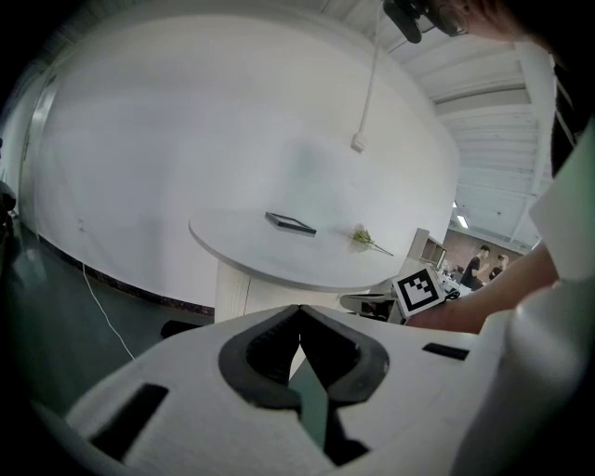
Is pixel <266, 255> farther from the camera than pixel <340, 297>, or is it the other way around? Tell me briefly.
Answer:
Looks like pixel <340, 297>.
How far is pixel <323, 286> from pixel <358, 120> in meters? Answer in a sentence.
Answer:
They're about 1.061 meters apart.
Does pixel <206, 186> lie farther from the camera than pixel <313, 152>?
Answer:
no
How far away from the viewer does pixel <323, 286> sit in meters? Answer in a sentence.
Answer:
Pixel <323, 286> sits about 0.160 meters away.
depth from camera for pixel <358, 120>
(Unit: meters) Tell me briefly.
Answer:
0.717 meters or so.
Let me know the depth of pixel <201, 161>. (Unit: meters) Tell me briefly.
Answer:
0.562 meters, roughly.
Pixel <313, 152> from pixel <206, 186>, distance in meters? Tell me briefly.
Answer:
roughly 0.594 meters
